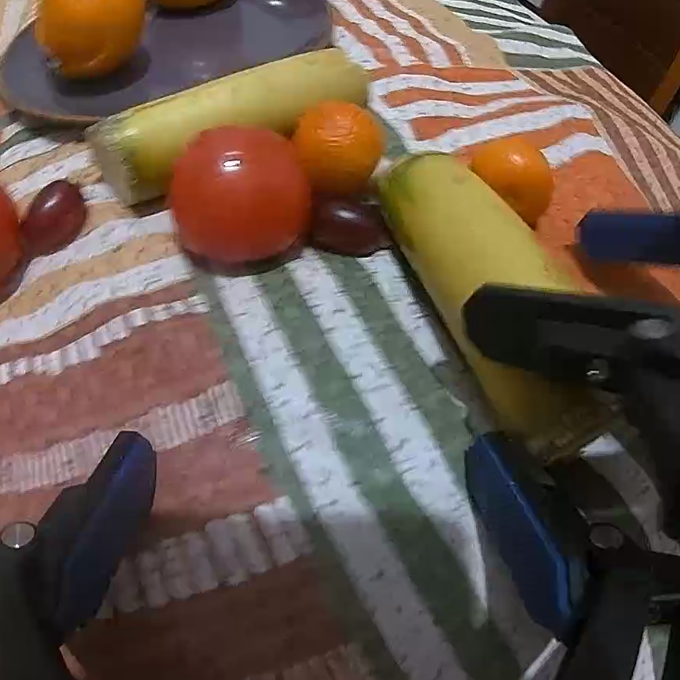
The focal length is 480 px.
**In a left-right mirrored copy of the photo, which side of the round red tomato-like fruit at <241, 196> is the small dark fruit at <54, 217> on, right or left?**
right

**If the image were rotated by four quarter turns, would the banana at <137, 144> sit on the right or left?**
left

**With a barrier placed midway between the banana at <137, 144> and the round red tomato-like fruit at <241, 196>, which side of it in the image, right or left, would the arm reach to grab the banana at <137, 144>?**
left

**If the robot turns its camera a little to the left, does the small dark fruit at <54, 217> move toward the middle of the view?**
yes

